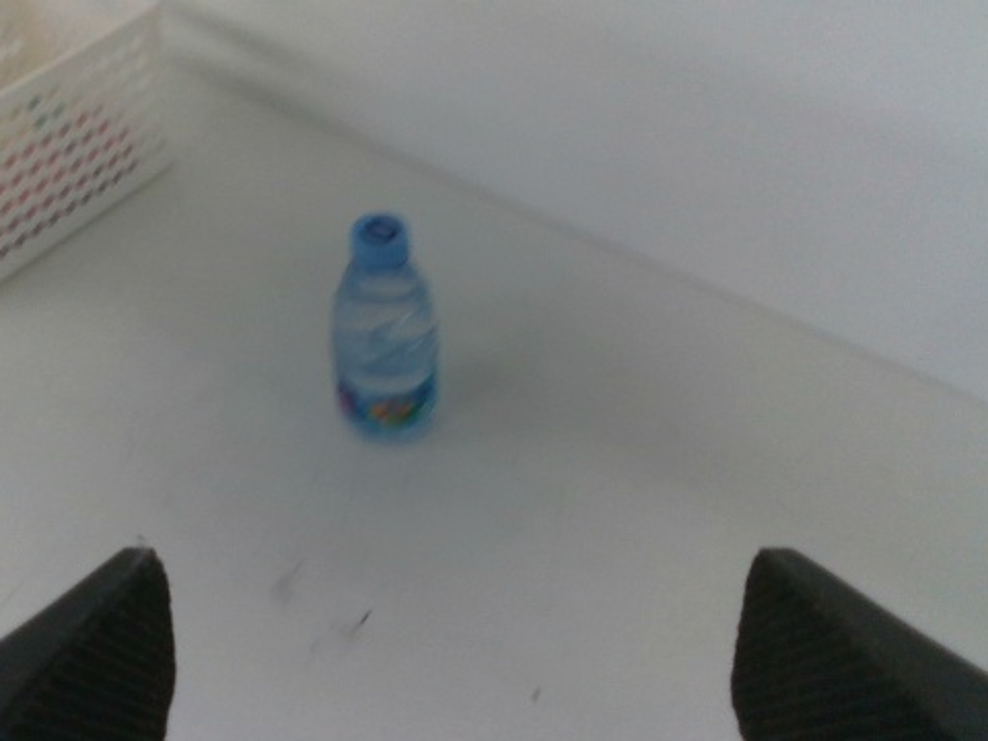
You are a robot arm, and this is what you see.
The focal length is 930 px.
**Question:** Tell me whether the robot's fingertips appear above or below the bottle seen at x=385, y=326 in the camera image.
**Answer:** below

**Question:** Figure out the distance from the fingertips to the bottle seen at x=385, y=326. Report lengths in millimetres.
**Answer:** 390 mm

